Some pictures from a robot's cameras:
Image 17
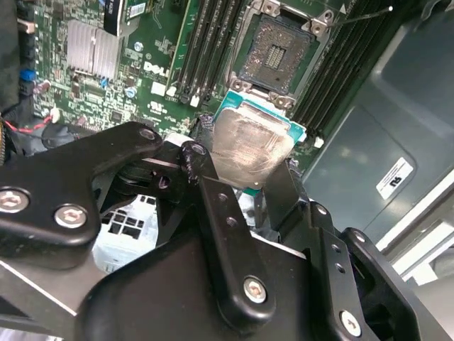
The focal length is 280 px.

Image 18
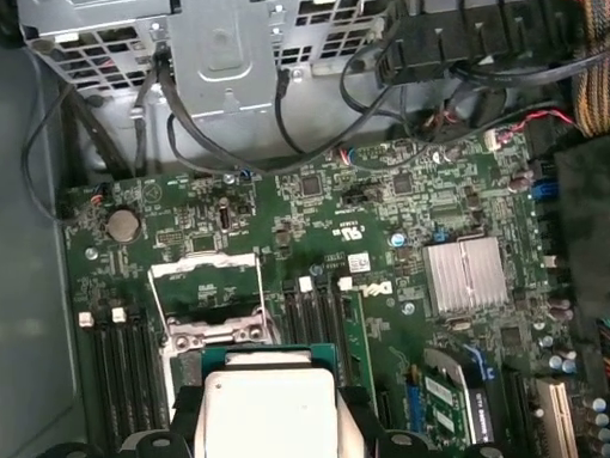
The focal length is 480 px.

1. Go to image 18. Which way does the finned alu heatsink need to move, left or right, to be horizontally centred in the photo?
left
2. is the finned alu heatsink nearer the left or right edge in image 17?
left
